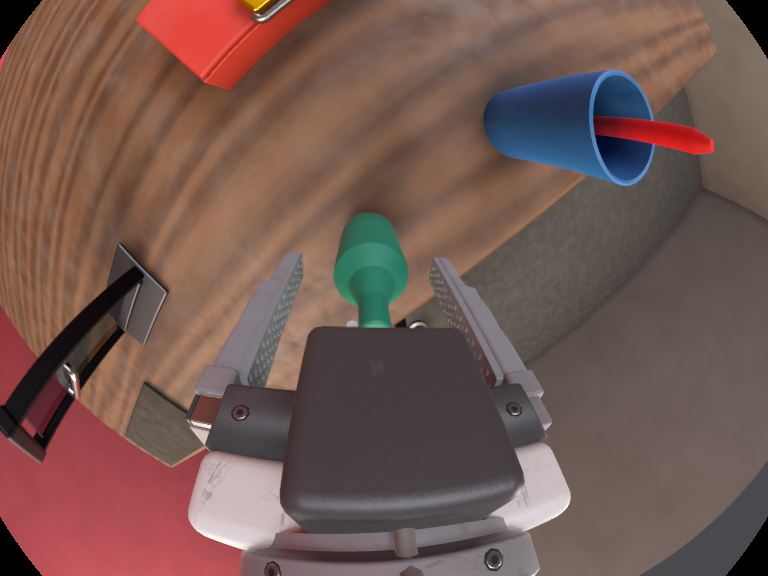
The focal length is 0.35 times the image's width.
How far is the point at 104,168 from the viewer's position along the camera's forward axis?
0.540 ft

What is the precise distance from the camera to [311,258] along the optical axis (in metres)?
0.250

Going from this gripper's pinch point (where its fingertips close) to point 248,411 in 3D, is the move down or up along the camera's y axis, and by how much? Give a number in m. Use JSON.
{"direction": "down", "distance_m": 0.042}

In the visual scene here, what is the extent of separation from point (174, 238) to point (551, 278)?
148.7 cm

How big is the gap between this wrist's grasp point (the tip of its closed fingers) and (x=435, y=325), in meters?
1.186

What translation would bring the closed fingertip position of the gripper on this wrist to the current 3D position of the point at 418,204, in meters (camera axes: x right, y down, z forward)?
(0.041, -0.061, 0.063)

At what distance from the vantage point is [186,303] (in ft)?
0.860

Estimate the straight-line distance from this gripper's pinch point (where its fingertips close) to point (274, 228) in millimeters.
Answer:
118

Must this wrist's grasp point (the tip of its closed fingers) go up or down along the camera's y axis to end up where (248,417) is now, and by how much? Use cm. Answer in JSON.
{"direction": "down", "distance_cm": 4.3}

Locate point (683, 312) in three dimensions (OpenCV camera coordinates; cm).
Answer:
(172.3, 14.1, 84.7)

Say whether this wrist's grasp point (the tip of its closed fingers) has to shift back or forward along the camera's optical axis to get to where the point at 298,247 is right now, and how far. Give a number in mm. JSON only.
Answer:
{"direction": "forward", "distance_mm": 75}

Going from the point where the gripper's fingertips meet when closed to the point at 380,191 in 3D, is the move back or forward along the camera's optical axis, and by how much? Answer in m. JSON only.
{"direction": "forward", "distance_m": 0.055}

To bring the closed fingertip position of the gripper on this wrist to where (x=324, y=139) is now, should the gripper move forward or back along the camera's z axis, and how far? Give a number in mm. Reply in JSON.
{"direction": "forward", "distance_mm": 28}

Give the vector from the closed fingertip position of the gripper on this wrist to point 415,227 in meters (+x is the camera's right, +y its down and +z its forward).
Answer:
(0.039, -0.042, 0.074)

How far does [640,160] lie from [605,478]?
4.838 feet

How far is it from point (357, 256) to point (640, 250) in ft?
6.526

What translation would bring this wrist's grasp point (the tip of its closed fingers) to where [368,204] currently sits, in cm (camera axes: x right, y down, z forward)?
(-0.3, -6.0, 6.0)

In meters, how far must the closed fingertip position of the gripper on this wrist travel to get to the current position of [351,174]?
0.096

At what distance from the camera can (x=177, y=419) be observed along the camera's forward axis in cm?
37.6

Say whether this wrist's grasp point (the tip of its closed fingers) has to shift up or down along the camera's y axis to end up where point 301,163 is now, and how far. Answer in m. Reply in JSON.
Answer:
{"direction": "up", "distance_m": 0.092}
